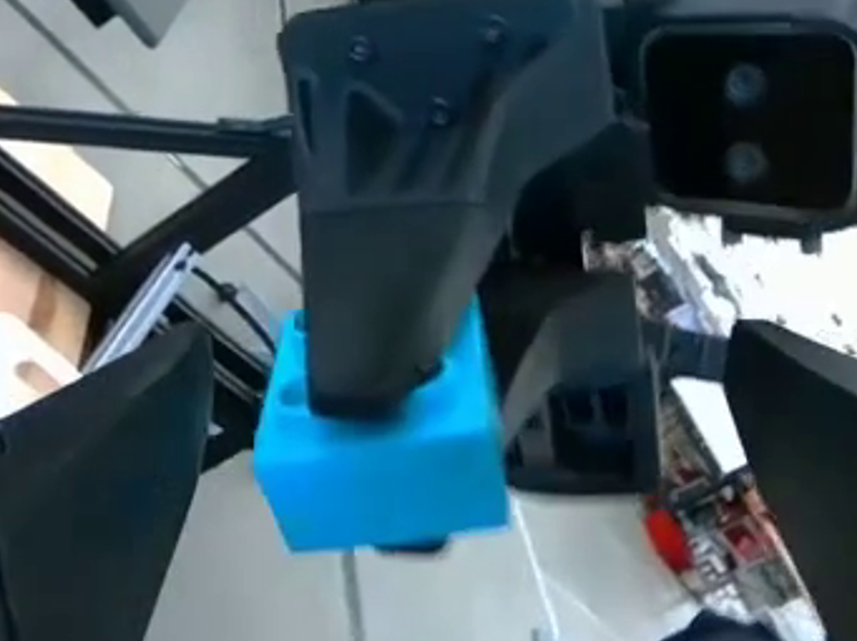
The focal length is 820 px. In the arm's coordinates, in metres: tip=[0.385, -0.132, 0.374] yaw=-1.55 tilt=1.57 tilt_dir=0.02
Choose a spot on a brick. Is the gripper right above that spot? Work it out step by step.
Brick: pixel (383, 443)
Where the gripper would land: (462, 362)
Gap right in the picture ~ -0.001 m
Gap up in the picture ~ -0.010 m
Picture right, in the arm's axes = (cos(yaw), sin(yaw)) = (cos(-1.55), sin(-1.55)) = (0.021, -1.000)
Picture up, in the arm's axes = (-sin(yaw), cos(yaw)) = (1.000, 0.021)
Move = gap right * picture right + gap up * picture up = -0.001 * (0.021, -1.000) + (-0.010) * (1.000, 0.021) = (-0.010, 0.001) m
Target = tip + move = (0.385, -0.132) + (-0.010, 0.001) = (0.375, -0.131) m
Length of the move = sqrt((-0.010)**2 + 0.001**2) = 0.010 m
Lined up (within 0.02 m)? 0.010 < 0.02, so yes
